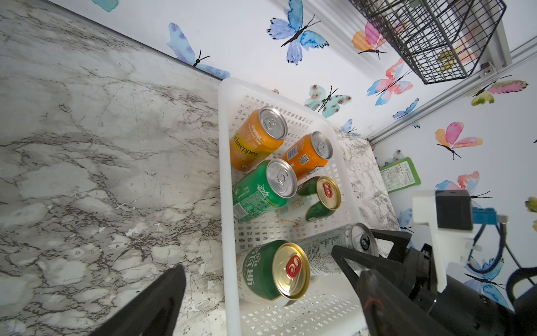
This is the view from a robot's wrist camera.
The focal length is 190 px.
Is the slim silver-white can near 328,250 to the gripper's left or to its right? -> Right
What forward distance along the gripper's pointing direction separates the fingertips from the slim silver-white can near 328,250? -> 11.4 cm
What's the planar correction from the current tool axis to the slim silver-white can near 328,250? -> Right 7.5 cm; down 10.9 cm
